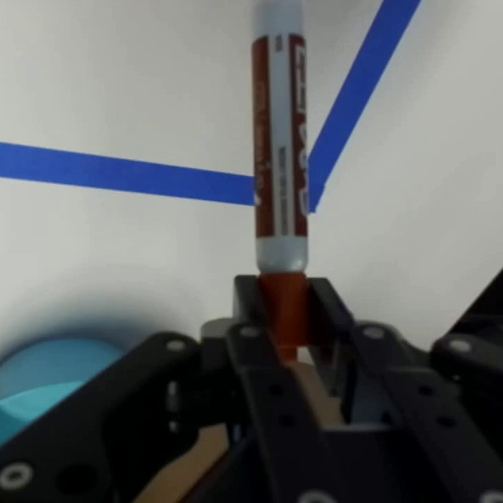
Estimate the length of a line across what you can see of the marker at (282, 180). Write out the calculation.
Actual size ≈ 1.6 cm
Edge pixels: (253, 181), (306, 180)
Size in the image = √((306 - 253)² + (181 - 180)²) = 53 px
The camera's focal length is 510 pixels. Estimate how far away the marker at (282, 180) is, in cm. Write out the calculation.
Depth = focal length × actual size / size in the image = 510 × 1.6 / 53 = 15.4 cm
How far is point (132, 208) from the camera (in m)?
0.344
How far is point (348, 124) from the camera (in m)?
0.338
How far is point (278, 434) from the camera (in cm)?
8.5
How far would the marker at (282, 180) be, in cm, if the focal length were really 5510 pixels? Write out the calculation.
Depth = focal length × actual size / size in the image = 5510 × 1.6 / 53 = 166.3 cm
